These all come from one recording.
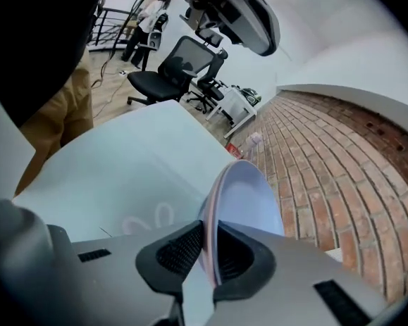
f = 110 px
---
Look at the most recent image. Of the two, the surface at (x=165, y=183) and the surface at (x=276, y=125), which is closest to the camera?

The surface at (x=165, y=183).

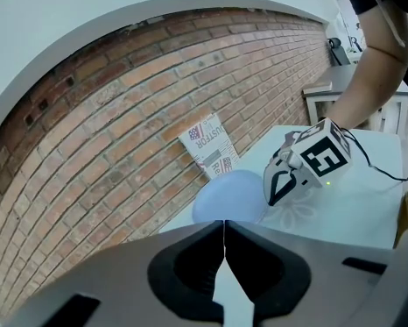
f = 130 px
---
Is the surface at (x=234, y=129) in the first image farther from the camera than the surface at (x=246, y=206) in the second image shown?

Yes.

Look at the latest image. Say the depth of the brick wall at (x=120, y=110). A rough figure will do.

39 cm.

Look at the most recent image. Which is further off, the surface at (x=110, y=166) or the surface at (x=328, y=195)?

The surface at (x=110, y=166).

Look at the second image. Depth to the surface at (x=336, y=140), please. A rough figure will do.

12 cm.

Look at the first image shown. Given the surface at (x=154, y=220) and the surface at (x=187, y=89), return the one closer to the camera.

The surface at (x=154, y=220).

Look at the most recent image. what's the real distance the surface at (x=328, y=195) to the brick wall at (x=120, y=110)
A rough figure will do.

66 cm.

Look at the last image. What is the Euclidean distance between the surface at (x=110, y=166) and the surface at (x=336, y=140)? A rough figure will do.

57 cm.

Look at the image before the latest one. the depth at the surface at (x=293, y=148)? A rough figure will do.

52 cm.

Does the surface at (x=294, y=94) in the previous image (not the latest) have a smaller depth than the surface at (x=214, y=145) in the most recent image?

No.

